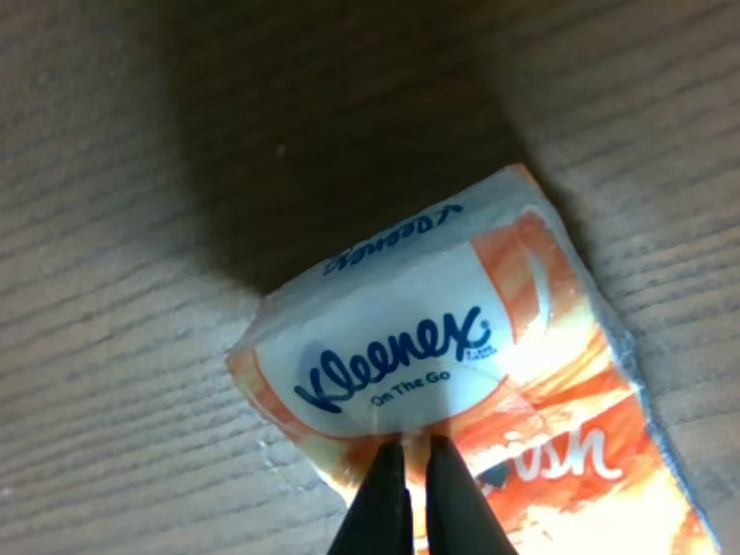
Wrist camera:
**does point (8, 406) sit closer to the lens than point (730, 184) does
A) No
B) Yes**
A

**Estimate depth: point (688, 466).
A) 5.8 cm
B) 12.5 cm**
B

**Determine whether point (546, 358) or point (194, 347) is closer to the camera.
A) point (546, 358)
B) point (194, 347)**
A

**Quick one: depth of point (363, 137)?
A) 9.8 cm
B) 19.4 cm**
A

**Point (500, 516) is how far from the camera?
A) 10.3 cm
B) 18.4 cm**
A

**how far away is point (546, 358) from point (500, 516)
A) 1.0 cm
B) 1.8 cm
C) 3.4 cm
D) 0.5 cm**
C

